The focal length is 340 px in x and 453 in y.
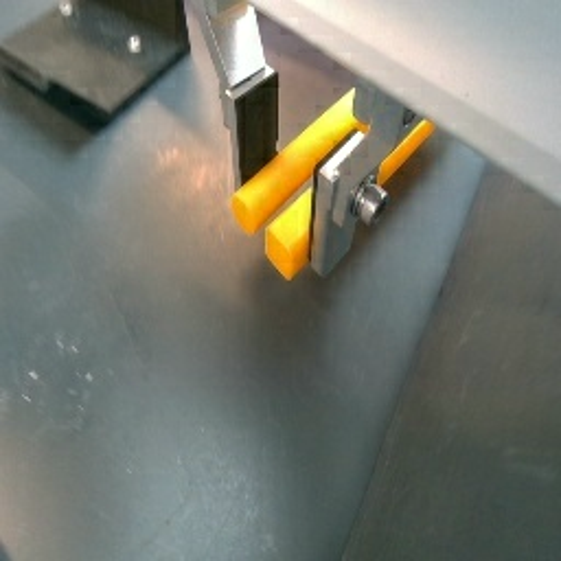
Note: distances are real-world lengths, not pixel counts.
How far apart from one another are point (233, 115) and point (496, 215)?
0.123 meters

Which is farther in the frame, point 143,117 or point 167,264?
point 143,117

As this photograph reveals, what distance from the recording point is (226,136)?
210 millimetres

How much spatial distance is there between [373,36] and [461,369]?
0.089m

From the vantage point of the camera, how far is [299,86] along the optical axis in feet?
0.762

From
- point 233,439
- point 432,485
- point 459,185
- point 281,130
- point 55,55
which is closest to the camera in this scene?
point 432,485

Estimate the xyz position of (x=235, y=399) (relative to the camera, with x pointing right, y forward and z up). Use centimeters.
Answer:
(-1.6, 13.9, -3.7)

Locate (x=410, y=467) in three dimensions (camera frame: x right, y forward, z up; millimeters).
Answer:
(44, 109, -45)

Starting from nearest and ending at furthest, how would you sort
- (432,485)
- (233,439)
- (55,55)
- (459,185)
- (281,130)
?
(432,485)
(233,439)
(459,185)
(281,130)
(55,55)

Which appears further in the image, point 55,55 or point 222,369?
point 55,55

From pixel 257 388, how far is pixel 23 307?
115 millimetres

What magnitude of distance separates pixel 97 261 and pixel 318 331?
0.368ft

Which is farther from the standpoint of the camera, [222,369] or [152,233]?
[152,233]

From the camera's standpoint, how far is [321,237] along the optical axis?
0.129 meters

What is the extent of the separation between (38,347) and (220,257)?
3.39 inches

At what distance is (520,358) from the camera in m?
0.105

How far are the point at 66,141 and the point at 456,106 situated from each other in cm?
22.3

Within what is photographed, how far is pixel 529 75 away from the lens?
0.055 metres

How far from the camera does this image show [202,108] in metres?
0.223

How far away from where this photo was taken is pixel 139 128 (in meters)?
0.215

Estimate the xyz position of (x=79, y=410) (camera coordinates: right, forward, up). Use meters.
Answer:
(-0.079, 0.138, -0.040)

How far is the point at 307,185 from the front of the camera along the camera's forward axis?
0.169 m

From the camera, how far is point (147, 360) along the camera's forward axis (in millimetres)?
147
